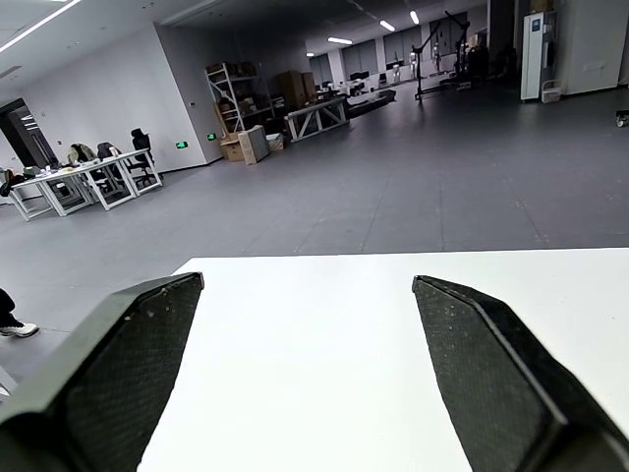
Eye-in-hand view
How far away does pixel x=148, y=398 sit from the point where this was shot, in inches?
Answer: approximately 2.6 in
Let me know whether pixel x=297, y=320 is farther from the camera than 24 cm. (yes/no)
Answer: yes
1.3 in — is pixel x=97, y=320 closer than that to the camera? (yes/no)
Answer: no
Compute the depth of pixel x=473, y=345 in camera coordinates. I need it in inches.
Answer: approximately 2.6 in
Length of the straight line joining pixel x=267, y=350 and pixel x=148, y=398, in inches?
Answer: approximately 11.8 in
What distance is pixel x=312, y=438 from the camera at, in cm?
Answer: approximately 25.4 cm
